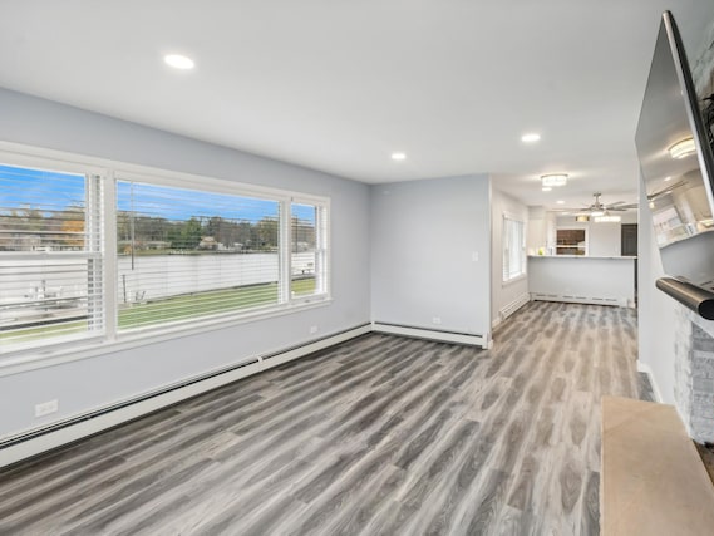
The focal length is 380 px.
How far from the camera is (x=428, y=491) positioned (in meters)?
2.30

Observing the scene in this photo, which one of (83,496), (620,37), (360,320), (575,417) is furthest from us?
(360,320)

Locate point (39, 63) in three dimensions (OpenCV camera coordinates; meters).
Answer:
(-1.82, -1.18, 2.21)

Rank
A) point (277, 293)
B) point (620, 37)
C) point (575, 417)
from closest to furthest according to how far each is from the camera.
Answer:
point (620, 37)
point (575, 417)
point (277, 293)

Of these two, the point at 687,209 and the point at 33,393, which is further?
the point at 33,393

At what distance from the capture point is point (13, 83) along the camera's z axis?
2.47 meters

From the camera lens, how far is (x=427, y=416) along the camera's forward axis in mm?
3300

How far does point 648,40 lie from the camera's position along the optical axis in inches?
75.4

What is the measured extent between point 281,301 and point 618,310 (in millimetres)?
7320

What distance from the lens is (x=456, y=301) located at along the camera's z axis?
565 centimetres

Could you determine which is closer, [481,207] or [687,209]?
[687,209]

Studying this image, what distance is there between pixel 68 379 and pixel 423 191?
482cm

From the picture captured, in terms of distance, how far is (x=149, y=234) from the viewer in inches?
135

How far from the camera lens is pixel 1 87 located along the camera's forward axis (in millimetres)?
2527

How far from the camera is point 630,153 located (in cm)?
418

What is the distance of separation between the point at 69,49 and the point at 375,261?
4794mm

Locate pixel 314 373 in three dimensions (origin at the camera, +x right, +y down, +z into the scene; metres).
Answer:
(-0.49, 1.21, 4.40)

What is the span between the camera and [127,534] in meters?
1.97

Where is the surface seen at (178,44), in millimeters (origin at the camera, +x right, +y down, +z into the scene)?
(-930, -1166, 2002)

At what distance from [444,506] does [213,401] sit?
2.37 metres

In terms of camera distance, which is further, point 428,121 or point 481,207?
point 481,207

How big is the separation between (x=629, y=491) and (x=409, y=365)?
3.04 meters

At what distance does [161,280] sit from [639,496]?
3672mm
